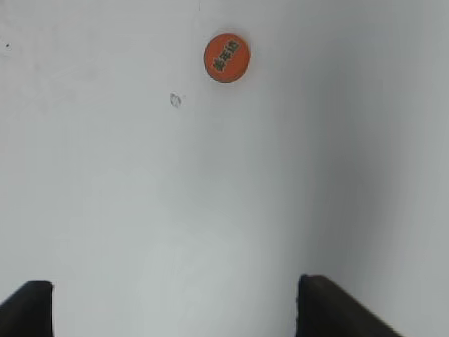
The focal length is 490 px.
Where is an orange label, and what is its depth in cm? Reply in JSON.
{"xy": [228, 54], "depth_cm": 30.5}
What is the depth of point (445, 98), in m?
0.305
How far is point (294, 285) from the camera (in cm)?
32.8
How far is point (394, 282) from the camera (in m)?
0.320
